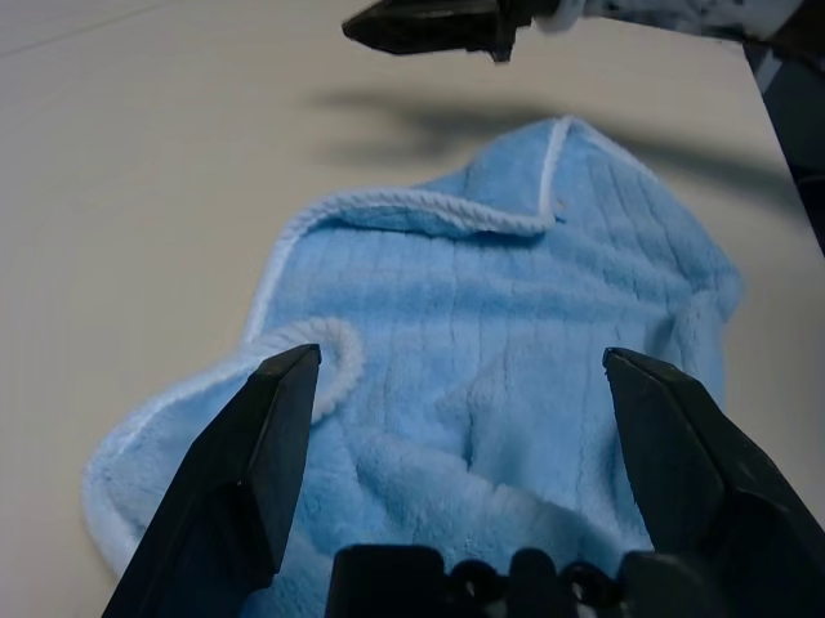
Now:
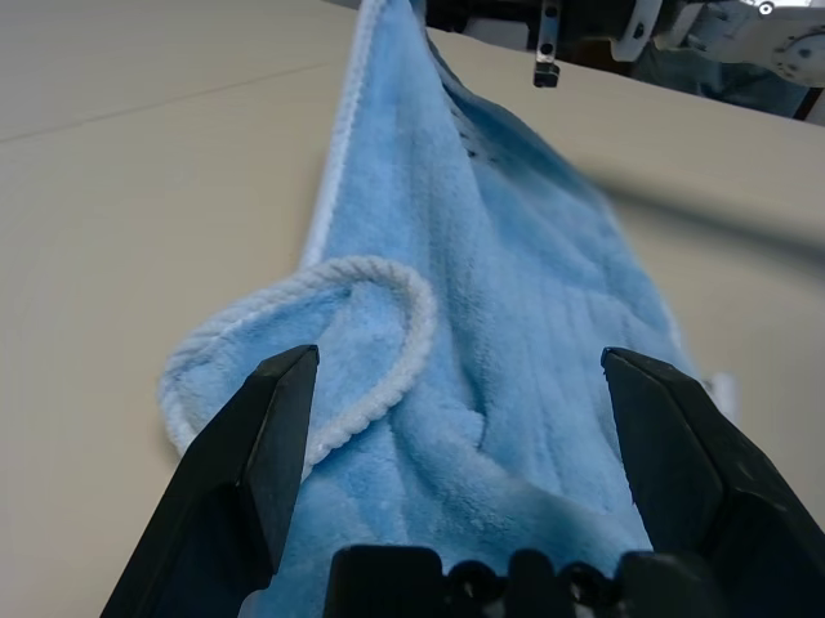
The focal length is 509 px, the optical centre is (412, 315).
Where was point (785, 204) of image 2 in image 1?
[641, 101]
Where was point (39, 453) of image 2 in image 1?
out of view
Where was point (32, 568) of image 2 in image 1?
out of view
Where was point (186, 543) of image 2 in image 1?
on the gripper
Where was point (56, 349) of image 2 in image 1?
out of view
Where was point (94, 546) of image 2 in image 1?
out of view
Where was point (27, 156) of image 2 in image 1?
out of view
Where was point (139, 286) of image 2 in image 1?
out of view
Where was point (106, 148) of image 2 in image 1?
out of view
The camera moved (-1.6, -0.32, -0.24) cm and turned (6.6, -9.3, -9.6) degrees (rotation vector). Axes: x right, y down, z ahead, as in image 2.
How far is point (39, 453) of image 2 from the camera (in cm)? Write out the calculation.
Match in image 1: out of view, so can't triangulate
Depth ≈ 18.3 cm
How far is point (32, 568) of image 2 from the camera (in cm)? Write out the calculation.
Match in image 1: out of view, so can't triangulate
Depth ≈ 15.5 cm
